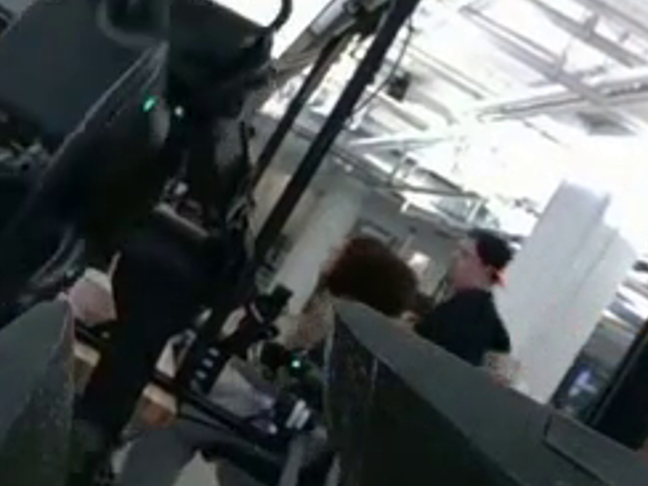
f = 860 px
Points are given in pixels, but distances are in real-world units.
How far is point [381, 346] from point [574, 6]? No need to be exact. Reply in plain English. ~459 centimeters
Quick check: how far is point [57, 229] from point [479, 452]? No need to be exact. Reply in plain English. They're about 28 centimeters apart.
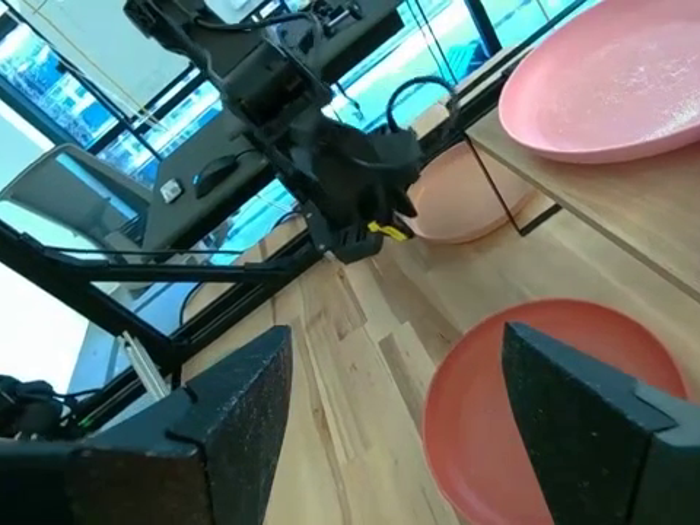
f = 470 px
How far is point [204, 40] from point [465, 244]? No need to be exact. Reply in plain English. ~36 centimeters
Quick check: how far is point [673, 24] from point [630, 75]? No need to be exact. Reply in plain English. They're about 6 centimeters apart.
